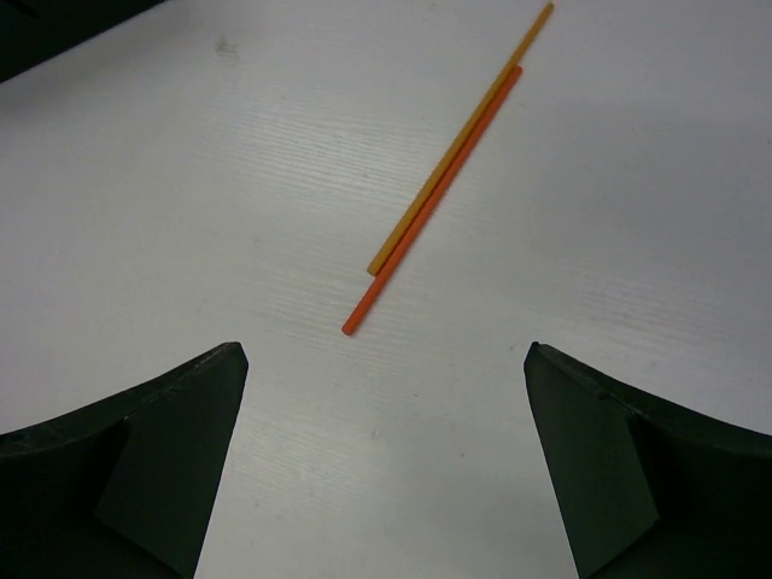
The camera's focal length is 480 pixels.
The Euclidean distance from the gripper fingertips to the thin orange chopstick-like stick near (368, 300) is 13.9 cm.
